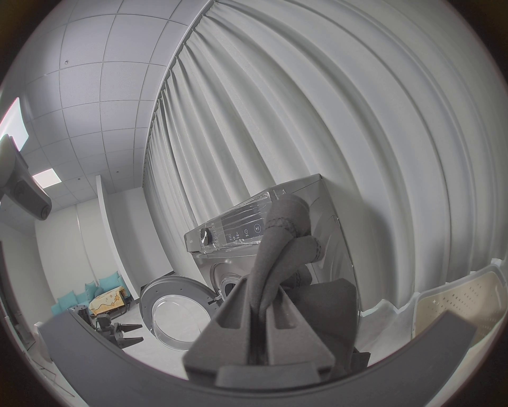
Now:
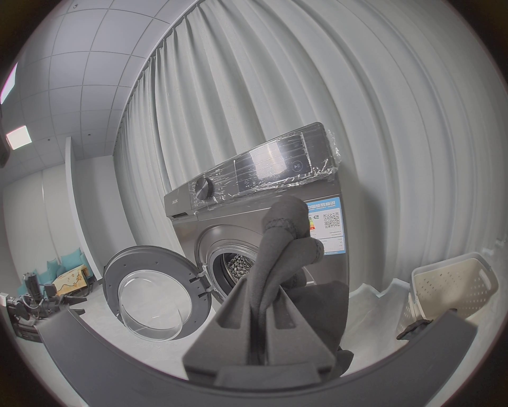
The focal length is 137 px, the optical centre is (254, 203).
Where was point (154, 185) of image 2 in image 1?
[181, 216]
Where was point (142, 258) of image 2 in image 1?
[170, 286]
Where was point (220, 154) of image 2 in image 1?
[231, 188]
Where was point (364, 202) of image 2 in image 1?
[370, 219]
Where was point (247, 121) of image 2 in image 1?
[248, 155]
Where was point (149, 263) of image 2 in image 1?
[176, 290]
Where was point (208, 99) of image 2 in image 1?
[212, 139]
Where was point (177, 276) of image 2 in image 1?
[198, 299]
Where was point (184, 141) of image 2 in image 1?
[200, 178]
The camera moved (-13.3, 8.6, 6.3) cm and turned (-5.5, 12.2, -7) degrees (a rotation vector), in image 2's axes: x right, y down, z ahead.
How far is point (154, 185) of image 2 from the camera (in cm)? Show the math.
In image 1: (181, 216)
Lens distortion: too large to triangulate
Depth ≈ 136.8 cm
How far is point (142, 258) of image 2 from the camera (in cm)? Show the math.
In image 1: (170, 286)
Lens distortion: too large to triangulate
Depth ≈ 38.4 cm
